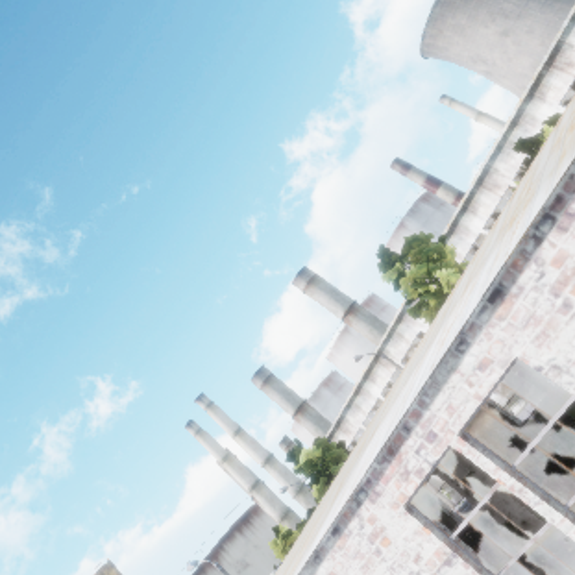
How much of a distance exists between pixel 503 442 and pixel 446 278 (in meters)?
6.63

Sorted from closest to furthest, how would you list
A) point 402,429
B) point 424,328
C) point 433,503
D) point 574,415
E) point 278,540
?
1. point 402,429
2. point 574,415
3. point 433,503
4. point 424,328
5. point 278,540

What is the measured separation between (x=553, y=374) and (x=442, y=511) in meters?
20.1

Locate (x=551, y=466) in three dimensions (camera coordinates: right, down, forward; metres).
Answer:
(8.96, 5.78, 23.69)

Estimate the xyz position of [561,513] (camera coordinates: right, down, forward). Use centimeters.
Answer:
(368, 292, 957)

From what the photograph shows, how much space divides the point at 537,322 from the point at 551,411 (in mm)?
14070

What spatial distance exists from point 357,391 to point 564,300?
48382 mm

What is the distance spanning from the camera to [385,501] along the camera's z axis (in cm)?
1131

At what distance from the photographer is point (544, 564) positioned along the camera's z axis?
19.8 m

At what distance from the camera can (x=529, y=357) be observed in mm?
8787

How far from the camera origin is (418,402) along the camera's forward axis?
33.0 feet

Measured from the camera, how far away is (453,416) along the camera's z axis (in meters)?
9.83

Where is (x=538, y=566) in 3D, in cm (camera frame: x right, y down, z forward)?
(701, 761, 2016)

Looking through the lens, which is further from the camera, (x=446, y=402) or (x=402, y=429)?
(x=402, y=429)

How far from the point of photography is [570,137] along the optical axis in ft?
28.6

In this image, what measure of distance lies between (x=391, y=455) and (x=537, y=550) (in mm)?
12928

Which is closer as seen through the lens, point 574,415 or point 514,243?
point 514,243

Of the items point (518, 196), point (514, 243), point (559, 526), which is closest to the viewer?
point (514, 243)

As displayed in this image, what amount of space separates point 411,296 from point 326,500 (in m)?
12.4

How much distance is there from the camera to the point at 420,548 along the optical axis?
444 inches

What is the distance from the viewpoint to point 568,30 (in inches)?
1400

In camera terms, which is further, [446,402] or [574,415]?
[574,415]

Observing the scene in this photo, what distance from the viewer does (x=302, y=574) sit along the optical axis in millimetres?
13350
